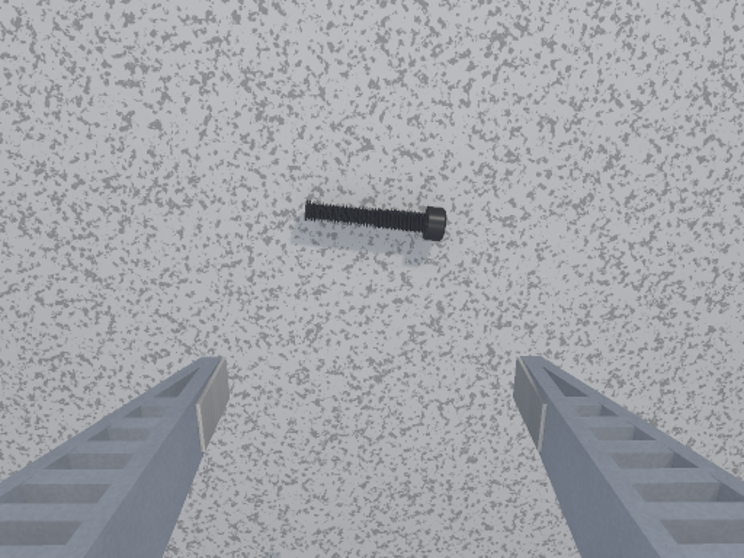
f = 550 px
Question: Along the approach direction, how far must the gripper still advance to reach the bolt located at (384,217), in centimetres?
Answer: 12.0cm.

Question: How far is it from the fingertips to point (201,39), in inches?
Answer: 6.7in.

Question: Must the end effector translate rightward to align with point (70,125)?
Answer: No.

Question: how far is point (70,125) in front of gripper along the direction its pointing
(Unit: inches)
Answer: 5.0in.

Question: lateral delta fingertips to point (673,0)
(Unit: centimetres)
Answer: Right: 12.8cm.

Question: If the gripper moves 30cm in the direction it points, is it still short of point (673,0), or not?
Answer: No.

